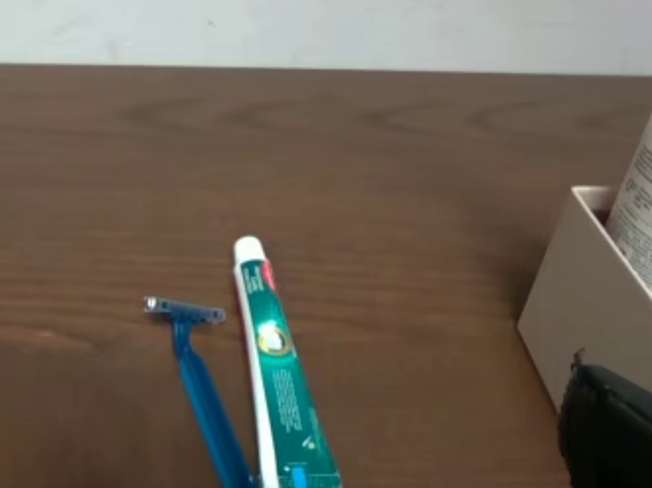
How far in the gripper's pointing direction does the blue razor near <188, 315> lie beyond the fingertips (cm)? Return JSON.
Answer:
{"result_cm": 19.9}
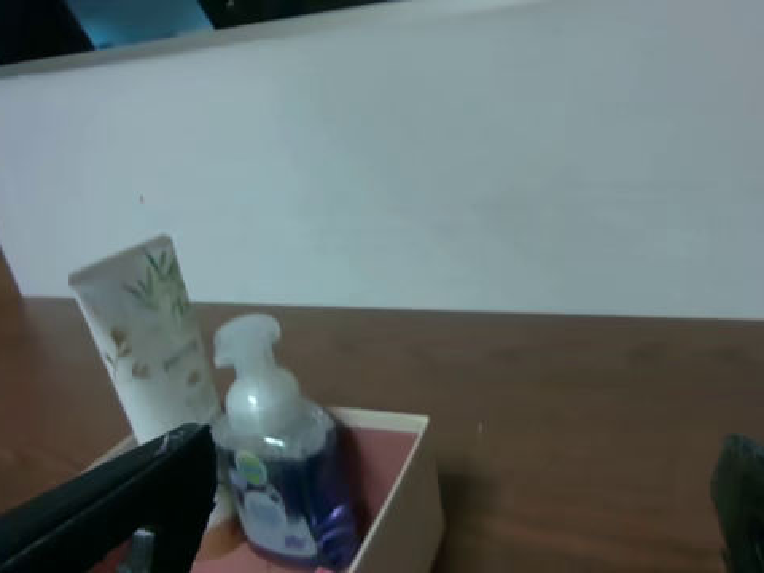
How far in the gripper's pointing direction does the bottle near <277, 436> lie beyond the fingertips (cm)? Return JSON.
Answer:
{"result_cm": 14.9}
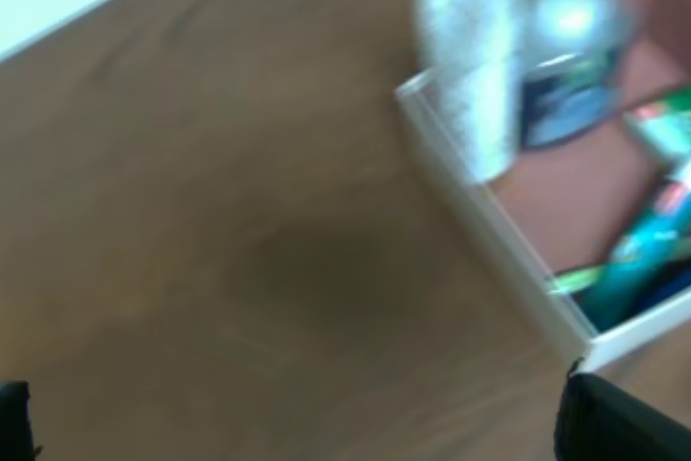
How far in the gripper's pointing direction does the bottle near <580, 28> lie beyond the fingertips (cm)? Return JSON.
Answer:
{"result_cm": 28.7}
